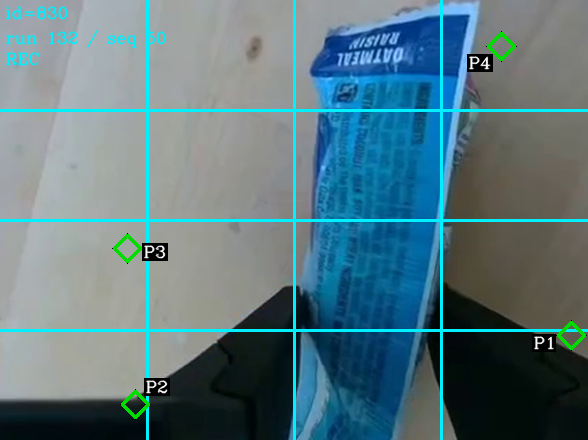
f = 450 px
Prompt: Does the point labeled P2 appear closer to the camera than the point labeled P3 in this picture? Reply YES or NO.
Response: YES

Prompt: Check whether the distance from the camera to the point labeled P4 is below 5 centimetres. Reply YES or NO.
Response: NO

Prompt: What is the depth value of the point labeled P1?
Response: approximately 10.0 centimetres

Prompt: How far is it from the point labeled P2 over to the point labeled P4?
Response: approximately 10.0 centimetres

